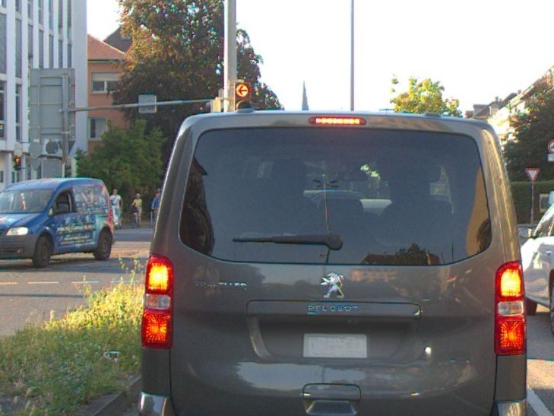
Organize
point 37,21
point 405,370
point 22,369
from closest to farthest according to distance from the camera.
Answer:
point 405,370 → point 22,369 → point 37,21

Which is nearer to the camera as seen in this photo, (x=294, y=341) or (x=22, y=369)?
(x=294, y=341)

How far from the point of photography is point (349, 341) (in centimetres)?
550

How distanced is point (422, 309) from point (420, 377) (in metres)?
0.29

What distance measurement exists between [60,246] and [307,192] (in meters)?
21.8

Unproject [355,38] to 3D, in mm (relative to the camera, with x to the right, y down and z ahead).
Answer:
(3609, -7406, 56103)

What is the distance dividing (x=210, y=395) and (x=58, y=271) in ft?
66.5

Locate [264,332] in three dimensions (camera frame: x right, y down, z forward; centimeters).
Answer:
(-5, 53, 555)

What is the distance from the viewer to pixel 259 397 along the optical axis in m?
5.53

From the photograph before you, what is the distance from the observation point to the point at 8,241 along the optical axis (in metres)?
26.0

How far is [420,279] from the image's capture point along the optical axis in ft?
17.9

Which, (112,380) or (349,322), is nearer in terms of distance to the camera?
(349,322)

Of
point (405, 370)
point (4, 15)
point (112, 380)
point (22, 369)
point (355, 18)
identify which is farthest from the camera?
point (4, 15)

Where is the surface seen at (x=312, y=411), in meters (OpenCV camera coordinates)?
(0.16, 0.86, 5.46)

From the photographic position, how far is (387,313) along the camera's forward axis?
546cm

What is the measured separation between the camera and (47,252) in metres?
26.3

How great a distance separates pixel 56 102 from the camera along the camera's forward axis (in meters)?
56.5

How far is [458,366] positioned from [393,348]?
308 millimetres

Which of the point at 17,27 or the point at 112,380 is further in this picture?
the point at 17,27

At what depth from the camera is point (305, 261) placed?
5.52 m

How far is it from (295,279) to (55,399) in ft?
9.32

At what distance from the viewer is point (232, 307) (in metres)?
5.50

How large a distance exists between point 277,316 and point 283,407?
0.39 m
